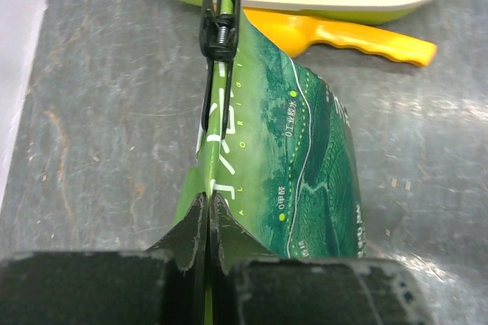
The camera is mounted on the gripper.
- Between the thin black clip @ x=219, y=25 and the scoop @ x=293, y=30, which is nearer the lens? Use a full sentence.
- In the comparison between the scoop @ x=293, y=30 and the thin black clip @ x=219, y=25, the closer to the camera is the thin black clip.
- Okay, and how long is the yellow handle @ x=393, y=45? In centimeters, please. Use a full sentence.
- In the real world, the longest dimension of the yellow handle @ x=393, y=45 is about 11.5 cm.
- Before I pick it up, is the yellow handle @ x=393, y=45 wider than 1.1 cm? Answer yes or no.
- Yes.
